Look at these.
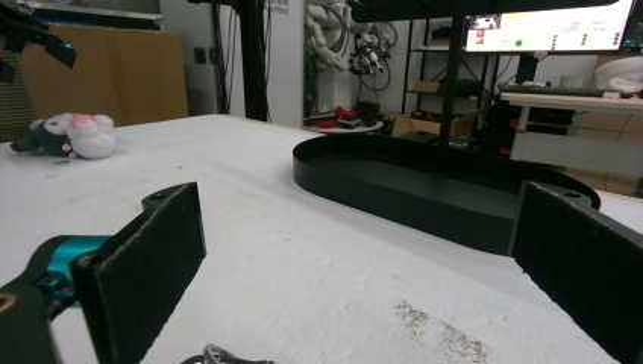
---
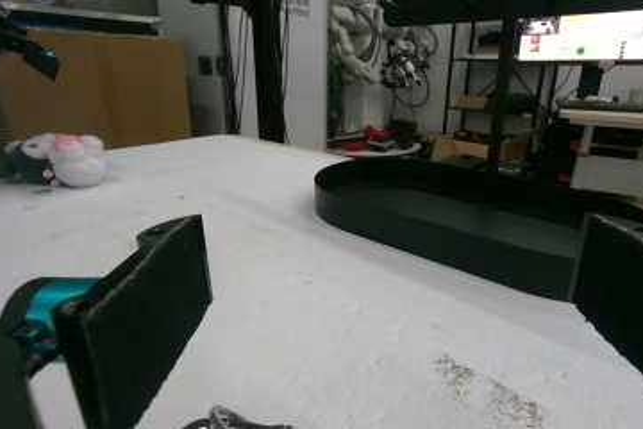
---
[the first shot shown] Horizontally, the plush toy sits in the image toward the left.
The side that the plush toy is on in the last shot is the left.
